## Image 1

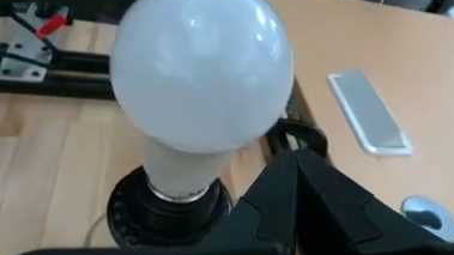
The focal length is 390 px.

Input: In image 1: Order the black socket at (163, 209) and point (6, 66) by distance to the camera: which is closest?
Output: black socket at (163, 209)
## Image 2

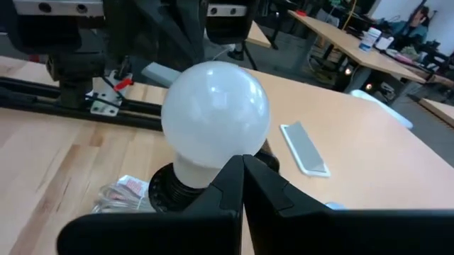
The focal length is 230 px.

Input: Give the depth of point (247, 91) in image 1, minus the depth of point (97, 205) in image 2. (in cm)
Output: -21.1
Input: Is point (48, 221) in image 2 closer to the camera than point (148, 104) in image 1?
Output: nope
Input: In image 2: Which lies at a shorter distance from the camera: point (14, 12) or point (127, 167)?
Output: point (14, 12)
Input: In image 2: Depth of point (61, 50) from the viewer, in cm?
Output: 17.0
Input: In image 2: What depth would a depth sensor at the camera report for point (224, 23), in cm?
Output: 23.2
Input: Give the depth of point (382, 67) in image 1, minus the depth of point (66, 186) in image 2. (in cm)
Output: 37.4
